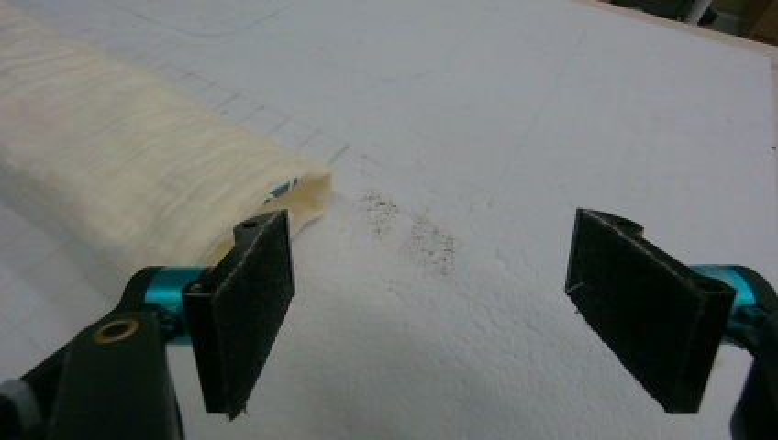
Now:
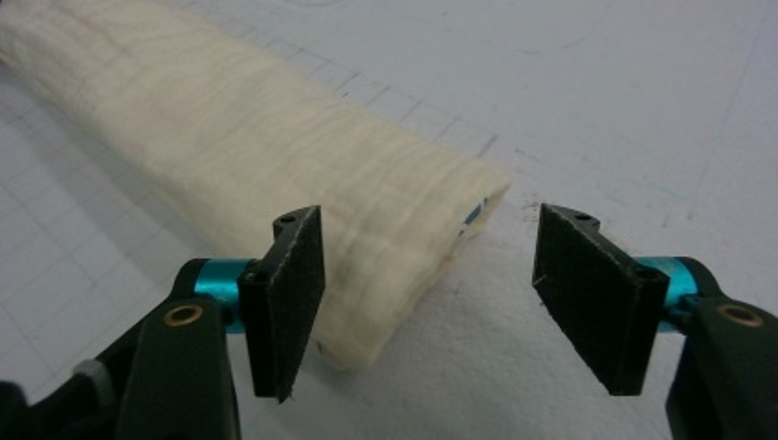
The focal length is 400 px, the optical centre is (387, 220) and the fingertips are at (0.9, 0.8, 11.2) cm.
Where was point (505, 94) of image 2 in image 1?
[361, 112]
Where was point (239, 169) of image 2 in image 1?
[90, 163]
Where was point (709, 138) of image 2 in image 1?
[514, 146]
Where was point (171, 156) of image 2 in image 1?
[31, 153]
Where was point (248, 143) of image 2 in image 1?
[106, 143]
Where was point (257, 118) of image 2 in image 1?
[120, 124]
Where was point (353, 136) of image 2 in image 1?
[202, 137]
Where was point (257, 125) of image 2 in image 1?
[118, 129]
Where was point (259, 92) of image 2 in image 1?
[127, 103]
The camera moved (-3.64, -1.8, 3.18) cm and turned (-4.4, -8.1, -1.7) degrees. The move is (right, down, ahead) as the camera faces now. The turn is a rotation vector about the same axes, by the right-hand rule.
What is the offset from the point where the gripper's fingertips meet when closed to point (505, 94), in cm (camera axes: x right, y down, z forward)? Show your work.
In image 1: (361, 112)
Lens distortion: small
With the camera's turn undone = (361, 112) rotated by (4.4, 8.1, 1.7) degrees = (421, 78)
Shift in x = 421 - 505 = -84 px
Pixels from centre = 421 - 387 = 34 px
Depth = (focal length * move right - pixels from centre * move ahead) / shift = (400 * (-3.64) - 34 * 3.18) / (-84) = (-1456 - 108.12) / (-84) = -1564.12 / (-84) = 18.6 cm
Right of the camera = (x - centre x) * depth / focal length = (505 - 387) * 18.6 / 400 = 5.5 cm
Down from the camera = (y - centre y) * depth / focal length = (94 - 220) * 18.6 / 400 = -5.9 cm
Offset = (right, down, depth) - fingertips = (5.5, -5.9, 18.6) - (0.9, 0.8, 11.2) = (4.6, -6.7, 7.4) cm
Would the fingertips close on that exact spot? no
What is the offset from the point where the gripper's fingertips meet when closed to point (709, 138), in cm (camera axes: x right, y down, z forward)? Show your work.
In image 1: (514, 146)
Lens distortion: small
With the camera's turn undone = (514, 146) rotated by (4.4, 8.1, 1.7) degrees = (585, 113)
Shift in x = 585 - 709 = -124 px
Pixels from centre = 585 - 387 = 198 px
Depth = (focal length * move right - pixels from centre * move ahead) / shift = (400 * (-3.64) - 198 * 3.18) / (-124) = (-1456 - 629.64) / (-124) = -2085.64 / (-124) = 16.8 cm
Right of the camera: about 13.7 cm
Down from the camera: about -3.5 cm
Offset = (right, down, depth) - fingertips = (13.7, -3.5, 16.8) - (0.9, 0.8, 11.2) = (12.8, -4.3, 5.6) cm
Would the fingertips close on that exact spot? no
